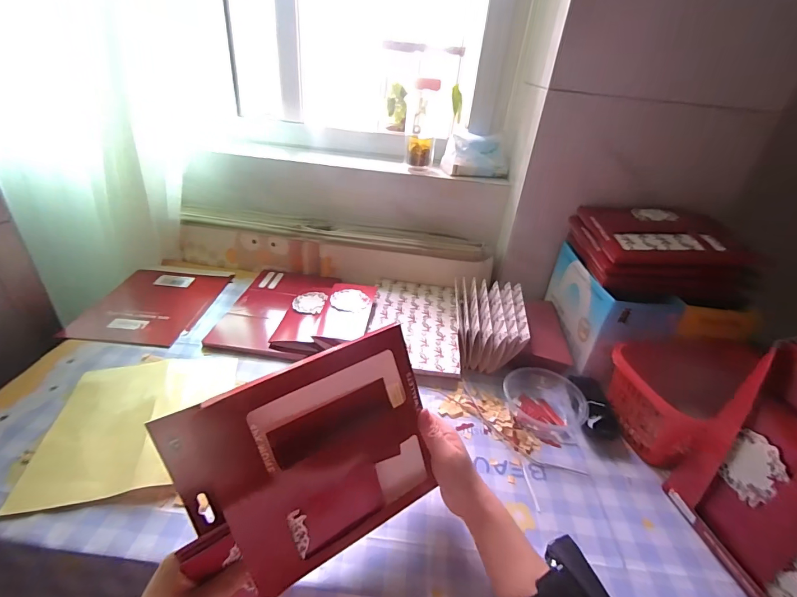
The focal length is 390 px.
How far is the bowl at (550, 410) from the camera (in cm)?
57.5
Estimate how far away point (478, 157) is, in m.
0.82
